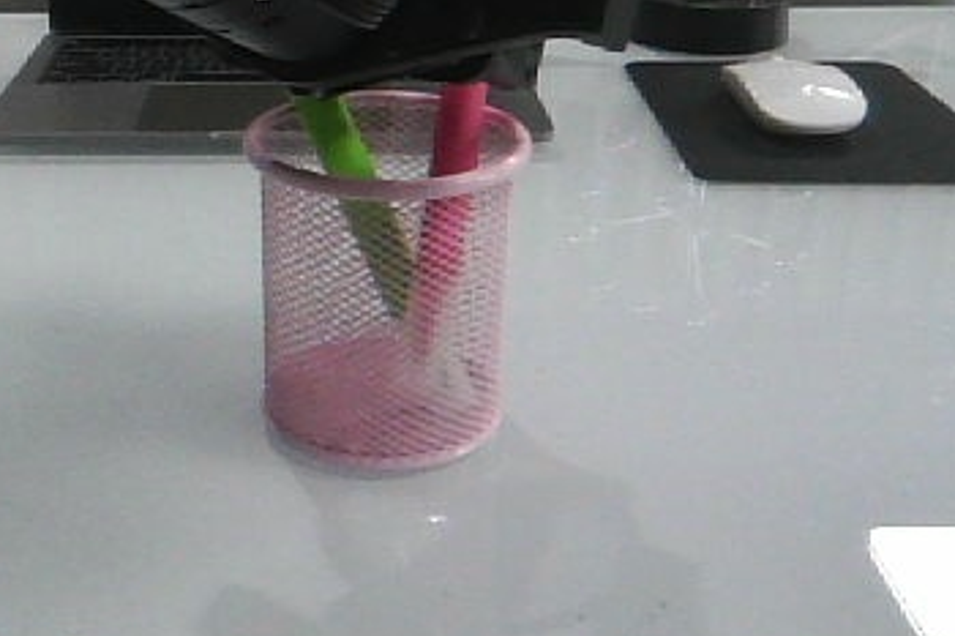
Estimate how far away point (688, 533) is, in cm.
40.0
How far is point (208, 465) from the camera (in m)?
0.434
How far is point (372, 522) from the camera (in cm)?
40.6
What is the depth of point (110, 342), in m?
0.515
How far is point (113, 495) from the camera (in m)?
0.419
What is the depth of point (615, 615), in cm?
36.5
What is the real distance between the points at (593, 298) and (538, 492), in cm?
14.5
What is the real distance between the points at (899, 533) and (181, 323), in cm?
26.7
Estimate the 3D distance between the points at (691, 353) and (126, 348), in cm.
21.3
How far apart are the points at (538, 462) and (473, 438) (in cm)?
2.3
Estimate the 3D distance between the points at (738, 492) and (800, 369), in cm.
9.3
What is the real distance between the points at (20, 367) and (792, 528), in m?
0.272
